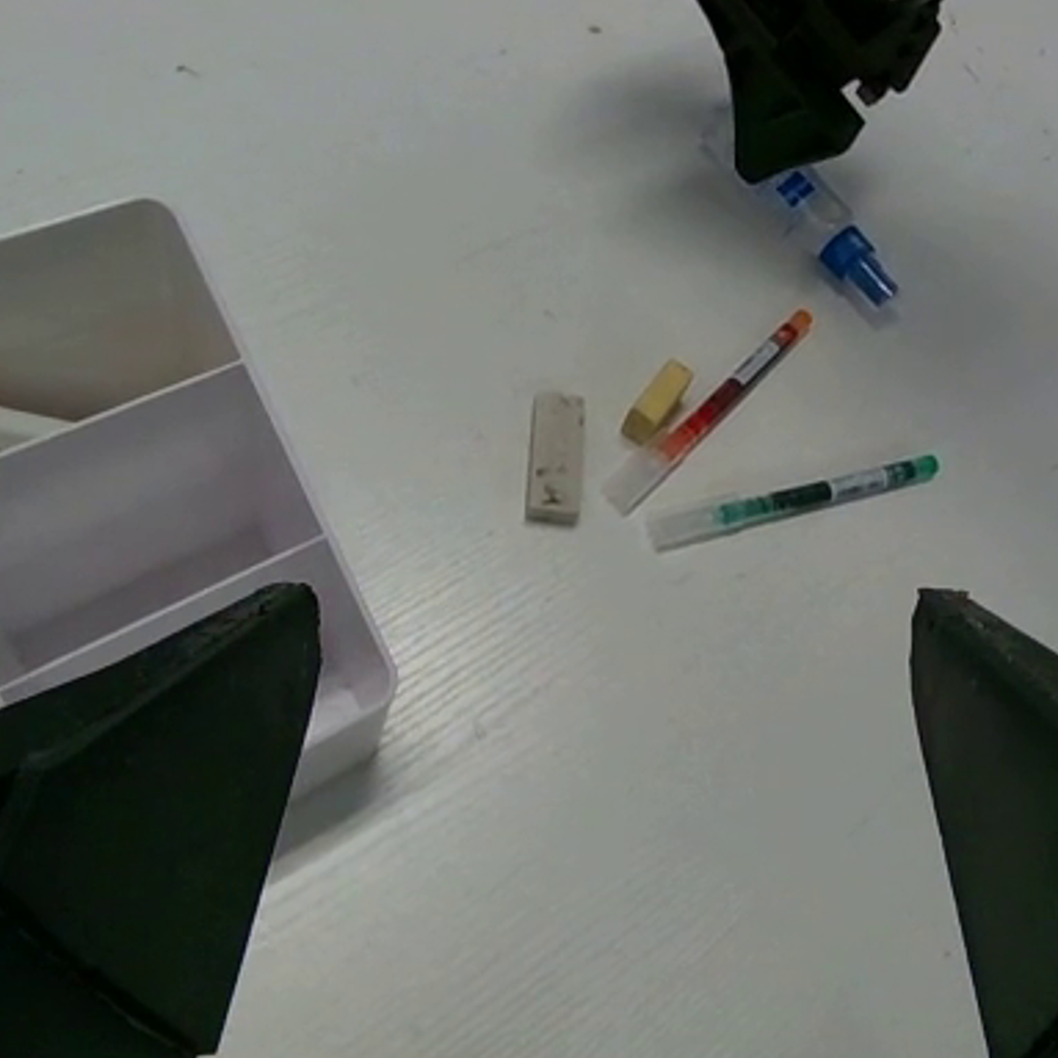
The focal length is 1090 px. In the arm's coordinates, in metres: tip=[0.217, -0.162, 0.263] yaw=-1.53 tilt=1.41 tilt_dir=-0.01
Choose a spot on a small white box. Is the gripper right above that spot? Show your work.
Small white box: at (95, 540)
Spot straight below the gripper: (424, 895)
Gap right in the image ≈ -0.117 m
Gap up in the image ≈ 0.093 m
Image right, in the arm's axes = (cos(yaw), sin(yaw)) = (cos(-1.53), sin(-1.53)) = (0.041, -0.999)
Image up, in the arm's axes = (-sin(yaw), cos(yaw)) = (0.999, 0.041)
Move = gap right * image right + gap up * image up = -0.117 * (0.041, -0.999) + 0.093 * (0.999, 0.041) = (0.088, 0.121) m
New position = tip + move = (0.217, -0.162) + (0.088, 0.121) = (0.305, -0.041) m
Length of the move = sqrt(0.088^2 + 0.121^2) = 0.150 m
Lined up (within 0.02 m)? 0.150 >= 0.02, so no
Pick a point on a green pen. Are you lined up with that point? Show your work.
Green pen: at (708, 520)
Spot straight below the gripper: (424, 895)
Gap right in the image ≈ 0.100 m
Gap up in the image ≈ 0.151 m
Image right, in the arm's axes = (cos(yaw), sin(yaw)) = (cos(-1.53), sin(-1.53)) = (0.041, -0.999)
Image up, in the arm's axes = (-sin(yaw), cos(yaw)) = (0.999, 0.041)
Move = gap right * image right + gap up * image up = 0.100 * (0.041, -0.999) + 0.151 * (0.999, 0.041) = (0.155, -0.094) m
New position = tip + move = (0.217, -0.162) + (0.155, -0.094) = (0.372, -0.256) m
Length of the move = sqrt(0.155^2 + (-0.094)^2) = 0.181 m
Lined up (within 0.02 m)? 0.181 >= 0.02, so no
